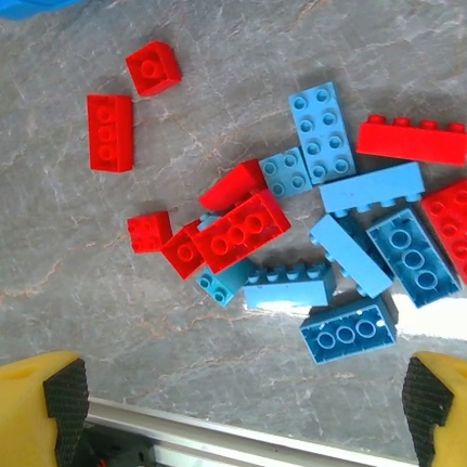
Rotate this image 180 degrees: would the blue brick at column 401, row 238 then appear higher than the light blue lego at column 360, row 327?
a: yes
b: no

b

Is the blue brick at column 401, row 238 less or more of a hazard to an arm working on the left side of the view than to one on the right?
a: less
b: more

a

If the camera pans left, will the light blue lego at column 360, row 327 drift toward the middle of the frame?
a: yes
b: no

b

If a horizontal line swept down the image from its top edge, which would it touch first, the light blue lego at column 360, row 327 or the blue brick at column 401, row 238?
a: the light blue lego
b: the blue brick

b

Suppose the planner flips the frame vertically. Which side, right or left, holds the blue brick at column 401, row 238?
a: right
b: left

a

